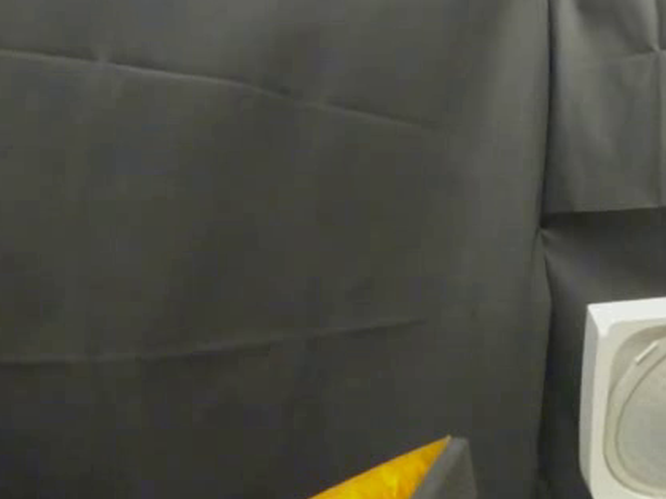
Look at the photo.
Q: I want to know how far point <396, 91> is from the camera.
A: ~90.9 centimetres.
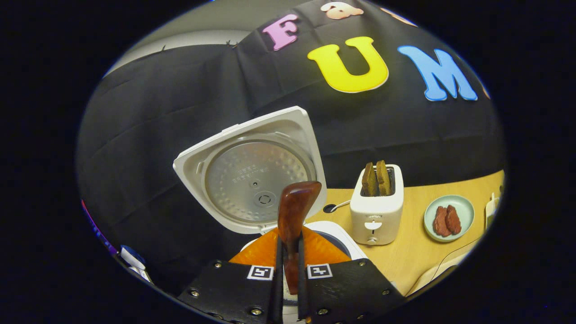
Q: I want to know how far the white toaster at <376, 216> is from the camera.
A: ~22.9 centimetres.
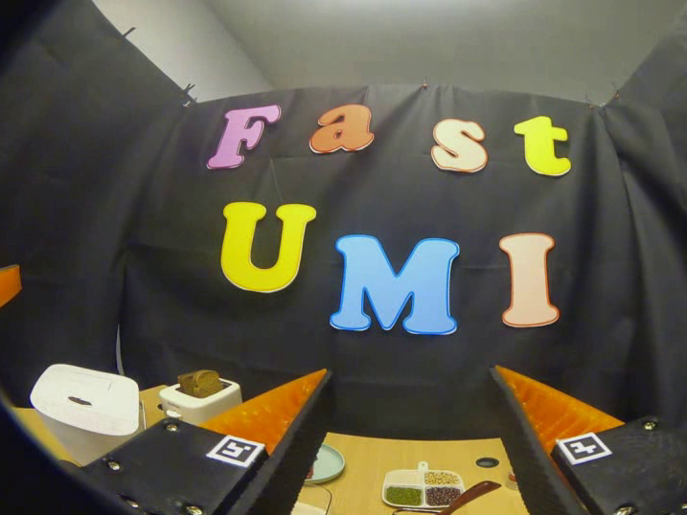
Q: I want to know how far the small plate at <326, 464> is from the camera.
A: ~53.5 centimetres.
